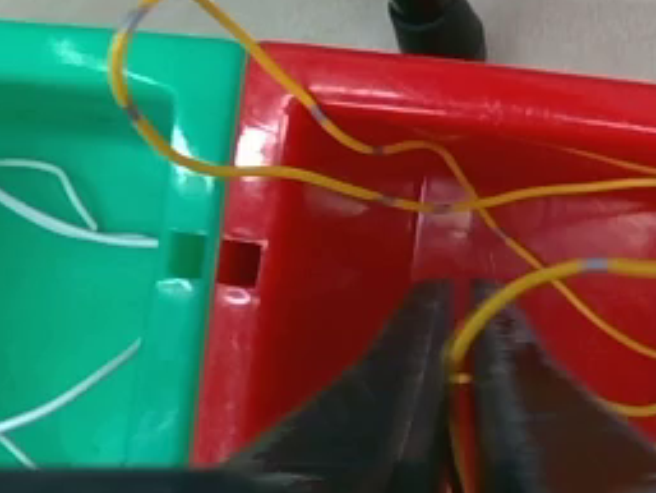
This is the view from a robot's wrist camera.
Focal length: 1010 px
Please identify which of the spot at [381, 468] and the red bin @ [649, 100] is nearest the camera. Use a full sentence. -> Of the spot at [381, 468] and the red bin @ [649, 100], the camera is closer to the spot at [381, 468].
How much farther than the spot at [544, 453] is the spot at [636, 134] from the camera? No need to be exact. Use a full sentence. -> Taking the spot at [544, 453] as the reference, the spot at [636, 134] is farther away by 58 millimetres.
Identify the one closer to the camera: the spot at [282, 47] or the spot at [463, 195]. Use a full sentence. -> Of the spot at [282, 47] and the spot at [463, 195], the lower depth value goes to the spot at [282, 47].
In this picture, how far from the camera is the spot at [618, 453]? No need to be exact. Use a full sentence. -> The estimated depth of the spot at [618, 453] from the camera is 81 millimetres.
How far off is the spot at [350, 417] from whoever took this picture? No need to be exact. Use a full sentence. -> The depth of the spot at [350, 417] is 93 millimetres.
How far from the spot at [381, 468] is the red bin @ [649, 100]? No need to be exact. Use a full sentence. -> distance from the red bin @ [649, 100] to the spot at [381, 468] is roughly 81 millimetres
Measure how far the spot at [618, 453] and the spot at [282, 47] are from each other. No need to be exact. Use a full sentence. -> Between the spot at [618, 453] and the spot at [282, 47], the distance is 94 millimetres.
